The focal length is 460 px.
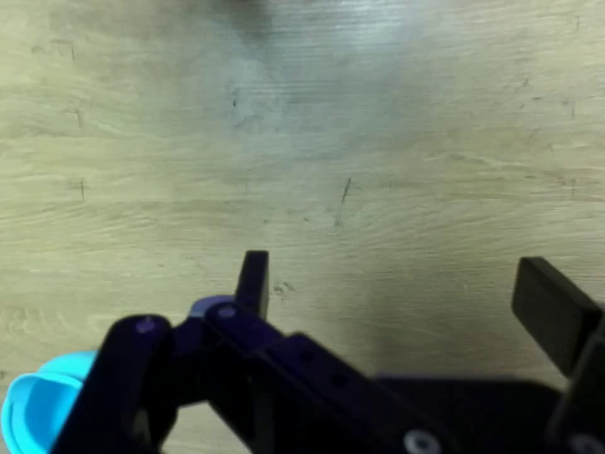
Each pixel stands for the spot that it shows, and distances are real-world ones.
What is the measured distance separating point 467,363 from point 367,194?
17.1cm

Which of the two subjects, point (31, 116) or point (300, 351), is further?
point (31, 116)

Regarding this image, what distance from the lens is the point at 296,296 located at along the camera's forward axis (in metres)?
0.412

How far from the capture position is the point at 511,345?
1.298 feet

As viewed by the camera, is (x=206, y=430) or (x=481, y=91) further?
(x=206, y=430)

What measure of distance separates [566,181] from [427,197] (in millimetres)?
107

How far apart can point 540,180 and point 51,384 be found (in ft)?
1.457

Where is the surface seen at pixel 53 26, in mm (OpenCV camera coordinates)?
(-215, -173, 397)

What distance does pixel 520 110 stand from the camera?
364mm

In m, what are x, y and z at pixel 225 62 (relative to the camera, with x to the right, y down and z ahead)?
(-0.064, -0.137, 0.384)

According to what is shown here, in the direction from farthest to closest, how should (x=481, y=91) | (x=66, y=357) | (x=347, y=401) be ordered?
(x=66, y=357), (x=481, y=91), (x=347, y=401)

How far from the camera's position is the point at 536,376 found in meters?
0.397

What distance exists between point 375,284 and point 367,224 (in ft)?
0.175

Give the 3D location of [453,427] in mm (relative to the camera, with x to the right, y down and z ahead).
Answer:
(27, 36, 83)

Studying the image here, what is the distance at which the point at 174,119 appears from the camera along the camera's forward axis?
398 mm

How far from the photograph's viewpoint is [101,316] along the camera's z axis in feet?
1.442

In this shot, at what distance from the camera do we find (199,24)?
382 millimetres

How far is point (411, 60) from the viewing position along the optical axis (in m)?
0.367

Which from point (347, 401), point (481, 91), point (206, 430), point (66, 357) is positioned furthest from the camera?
point (206, 430)

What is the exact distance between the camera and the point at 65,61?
0.401 metres

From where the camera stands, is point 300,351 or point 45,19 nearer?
point 300,351

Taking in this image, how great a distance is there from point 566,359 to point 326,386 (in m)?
0.085

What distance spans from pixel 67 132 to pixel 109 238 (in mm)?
102
